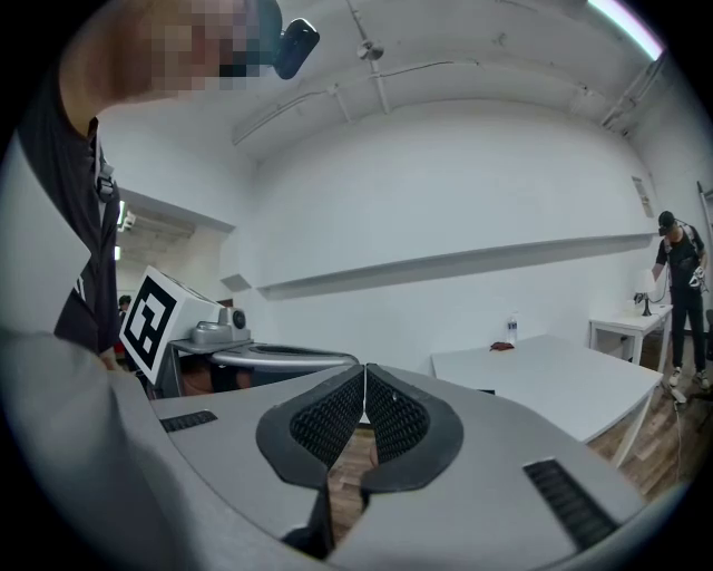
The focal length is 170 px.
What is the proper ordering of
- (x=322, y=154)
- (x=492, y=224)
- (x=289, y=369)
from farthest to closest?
(x=322, y=154) → (x=492, y=224) → (x=289, y=369)

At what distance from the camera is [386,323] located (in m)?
1.114

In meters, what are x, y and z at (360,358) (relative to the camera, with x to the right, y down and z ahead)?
(0.001, 0.548, 1.150)

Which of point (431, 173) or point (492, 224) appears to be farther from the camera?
point (431, 173)

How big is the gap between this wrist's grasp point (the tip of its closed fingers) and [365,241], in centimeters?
99.6

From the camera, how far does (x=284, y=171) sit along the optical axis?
133.2 centimetres

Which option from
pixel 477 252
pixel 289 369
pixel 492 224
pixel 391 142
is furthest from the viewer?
pixel 391 142

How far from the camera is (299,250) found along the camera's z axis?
1.201 meters

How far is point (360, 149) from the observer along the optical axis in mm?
1115

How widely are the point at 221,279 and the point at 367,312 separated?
134.8 cm

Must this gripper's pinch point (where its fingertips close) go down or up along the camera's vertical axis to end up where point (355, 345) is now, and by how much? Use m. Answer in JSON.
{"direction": "down", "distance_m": 0.398}

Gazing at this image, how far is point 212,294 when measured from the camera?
1633 mm

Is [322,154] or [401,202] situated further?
[322,154]

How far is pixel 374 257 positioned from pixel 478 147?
1114 mm

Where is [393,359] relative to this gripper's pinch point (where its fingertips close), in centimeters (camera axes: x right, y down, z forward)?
(23.7, 47.7, 97.9)

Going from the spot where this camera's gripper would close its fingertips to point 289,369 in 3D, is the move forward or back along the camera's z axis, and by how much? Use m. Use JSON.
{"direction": "back", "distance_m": 0.025}

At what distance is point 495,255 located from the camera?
3.030 ft

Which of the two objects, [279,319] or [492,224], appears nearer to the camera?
[492,224]

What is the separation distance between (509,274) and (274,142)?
7.587ft

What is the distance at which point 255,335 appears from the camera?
4.175 feet

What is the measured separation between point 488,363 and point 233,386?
1.072m

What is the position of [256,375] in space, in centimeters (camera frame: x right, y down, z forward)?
(-5.4, 4.8, 7.3)

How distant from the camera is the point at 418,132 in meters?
0.990

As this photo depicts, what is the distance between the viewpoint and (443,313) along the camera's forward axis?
101.0 centimetres

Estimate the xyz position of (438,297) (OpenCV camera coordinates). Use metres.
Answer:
(0.503, 0.095, 1.026)

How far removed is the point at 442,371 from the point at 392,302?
52.1 cm

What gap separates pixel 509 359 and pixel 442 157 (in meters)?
1.319
